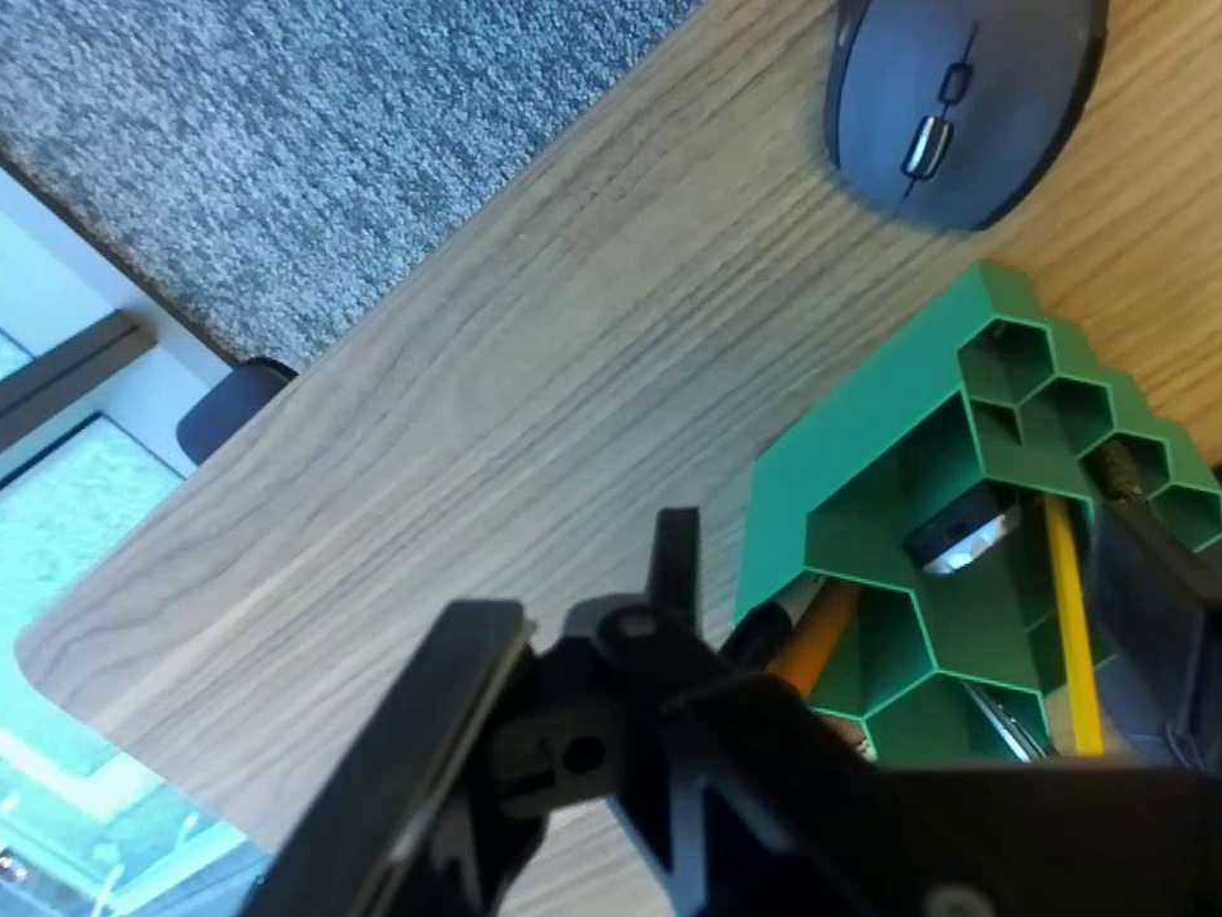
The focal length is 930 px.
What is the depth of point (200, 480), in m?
0.372
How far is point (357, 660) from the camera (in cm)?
41.6
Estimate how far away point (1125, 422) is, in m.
0.269
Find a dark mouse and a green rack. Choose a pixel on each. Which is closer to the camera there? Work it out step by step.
Dark mouse: pixel (961, 74), depth: about 22.7 cm
Green rack: pixel (984, 399), depth: about 26.4 cm
Comparison: 22.7 < 26.4
Answer: dark mouse
